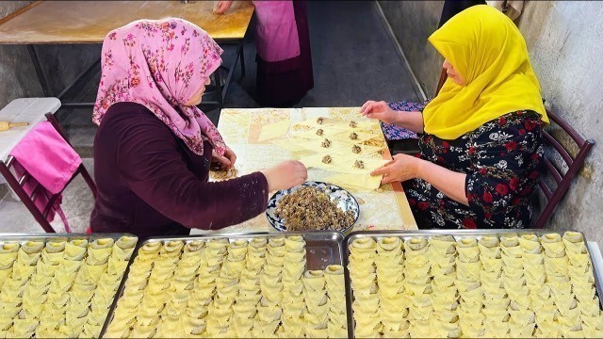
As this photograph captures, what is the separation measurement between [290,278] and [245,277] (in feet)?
0.48

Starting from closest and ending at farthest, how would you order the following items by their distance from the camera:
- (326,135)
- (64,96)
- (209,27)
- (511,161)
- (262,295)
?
(262,295)
(511,161)
(326,135)
(209,27)
(64,96)

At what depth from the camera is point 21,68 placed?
366 centimetres

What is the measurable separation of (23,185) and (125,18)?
6.45ft

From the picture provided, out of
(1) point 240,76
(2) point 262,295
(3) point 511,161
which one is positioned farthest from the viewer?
(1) point 240,76

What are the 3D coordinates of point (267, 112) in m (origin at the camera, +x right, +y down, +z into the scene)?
(-0.20, -0.32, 2.40)

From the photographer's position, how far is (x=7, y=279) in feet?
4.51

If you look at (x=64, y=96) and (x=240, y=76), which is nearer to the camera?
(x=64, y=96)

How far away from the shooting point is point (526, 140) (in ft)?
5.69

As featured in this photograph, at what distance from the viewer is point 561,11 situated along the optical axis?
2.04 m

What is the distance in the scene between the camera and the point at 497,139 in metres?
1.77

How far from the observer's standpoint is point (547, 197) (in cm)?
193

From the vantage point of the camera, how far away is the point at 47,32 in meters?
3.31

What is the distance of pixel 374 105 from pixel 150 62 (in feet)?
4.08

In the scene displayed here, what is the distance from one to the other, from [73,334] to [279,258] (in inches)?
24.9

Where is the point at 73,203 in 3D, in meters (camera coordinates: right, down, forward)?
(-1.79, 0.27, 3.32)

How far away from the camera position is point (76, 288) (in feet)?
4.36

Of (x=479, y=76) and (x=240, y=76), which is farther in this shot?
(x=240, y=76)

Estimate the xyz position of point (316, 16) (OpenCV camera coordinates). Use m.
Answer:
(0.24, -2.52, 6.96)

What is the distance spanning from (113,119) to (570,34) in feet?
6.52

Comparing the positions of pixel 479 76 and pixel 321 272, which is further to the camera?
pixel 479 76

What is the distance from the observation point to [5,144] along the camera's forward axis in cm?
260

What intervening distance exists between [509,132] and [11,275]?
1.91 meters
